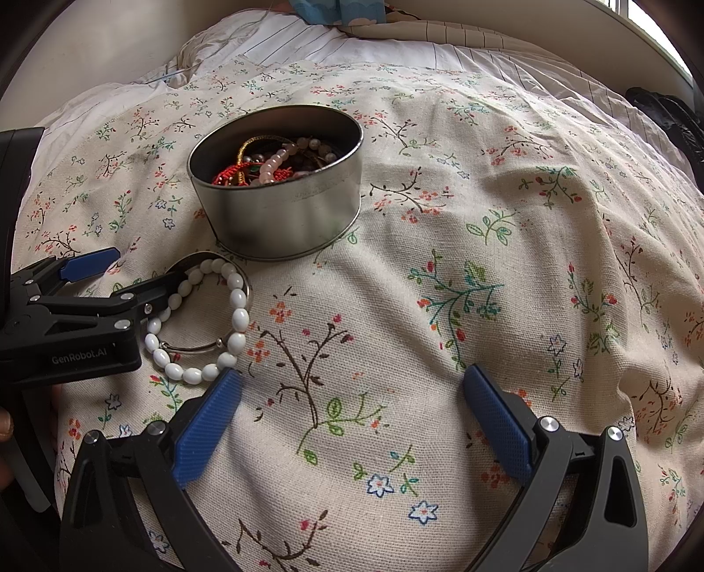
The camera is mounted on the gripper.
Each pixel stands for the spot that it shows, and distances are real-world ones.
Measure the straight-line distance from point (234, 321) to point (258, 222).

46 millimeters

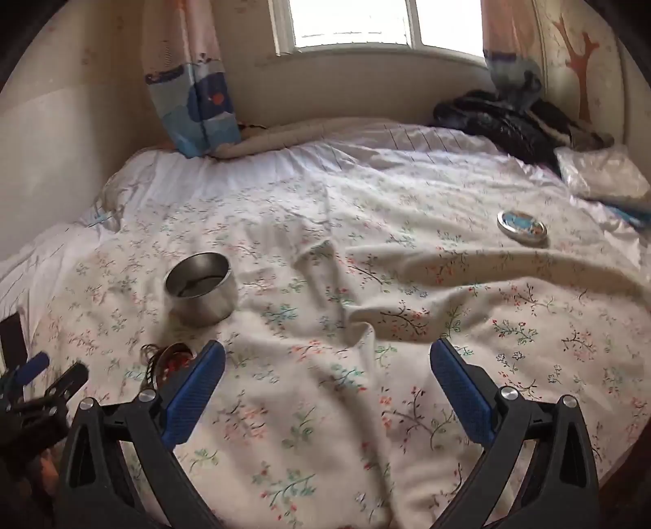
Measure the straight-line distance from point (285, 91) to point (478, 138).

846 millimeters

